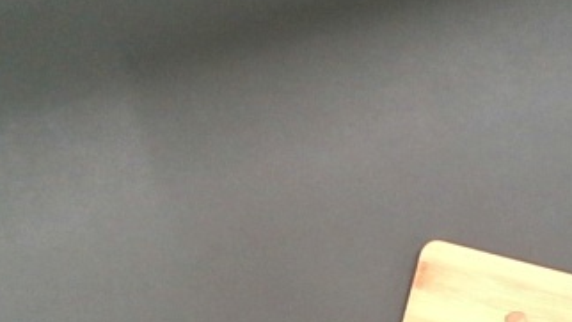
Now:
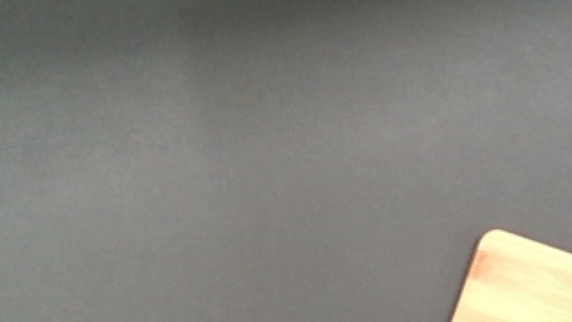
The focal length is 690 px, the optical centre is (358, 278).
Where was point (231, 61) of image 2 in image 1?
[175, 100]
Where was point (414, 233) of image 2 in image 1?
[359, 249]
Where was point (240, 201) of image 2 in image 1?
[194, 231]
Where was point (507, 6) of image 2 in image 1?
[429, 30]
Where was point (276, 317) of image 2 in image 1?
out of view
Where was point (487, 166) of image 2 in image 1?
[423, 181]
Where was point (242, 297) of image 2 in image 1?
[202, 321]
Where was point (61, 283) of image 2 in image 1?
[31, 319]
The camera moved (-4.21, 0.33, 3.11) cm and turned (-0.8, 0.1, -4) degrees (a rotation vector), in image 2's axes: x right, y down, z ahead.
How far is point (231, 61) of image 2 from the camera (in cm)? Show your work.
Match in image 1: (175, 100)
Lens distortion: small
With the camera's turn undone = (175, 100) rotated by (0.8, -0.1, 4) degrees = (186, 77)
Disparity in x = 186 − 231 = -45 px
Pixels from centre = 186 − 358 = -172 px
Depth = (focal length × move right − pixels from centre × move ahead) / disparity = (690 × (-4.21) − (-172) × 3.11) / (-45) = (-2904.9 − (-534.92)) / (-45) = -2369.98 / (-45) = 52.7 cm
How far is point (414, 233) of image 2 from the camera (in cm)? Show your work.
Match in image 1: (359, 249)
Lens distortion: small
With the camera's turn undone = (359, 249) rotated by (0.8, -0.1, 4) degrees = (360, 239)
Disparity in x = 360 − 414 = -54 px
Pixels from centre = 360 − 358 = 2 px
Depth = (focal length × move right − pixels from centre × move ahead) / disparity = (690 × (-4.21) − 2 × 3.11) / (-54) = (-2904.9 − 6.22) / (-54) = -2911.12 / (-54) = 53.9 cm
